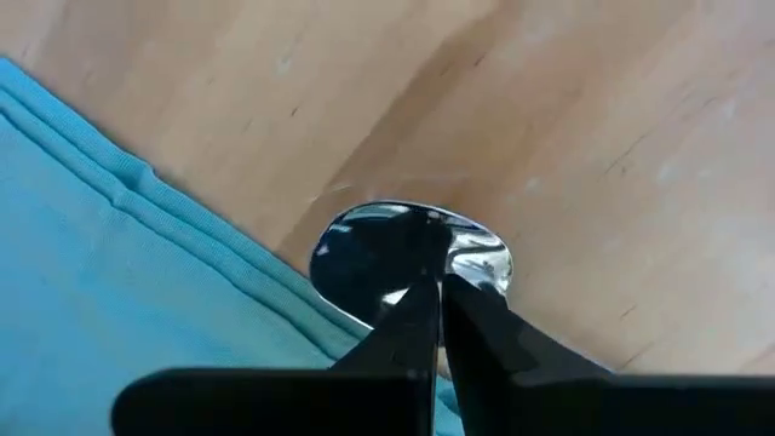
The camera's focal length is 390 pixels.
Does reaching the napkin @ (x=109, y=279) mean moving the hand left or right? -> left
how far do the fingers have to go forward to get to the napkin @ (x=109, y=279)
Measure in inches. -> 0.4 inches
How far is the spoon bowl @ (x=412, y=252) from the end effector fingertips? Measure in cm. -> 1.2 centimeters
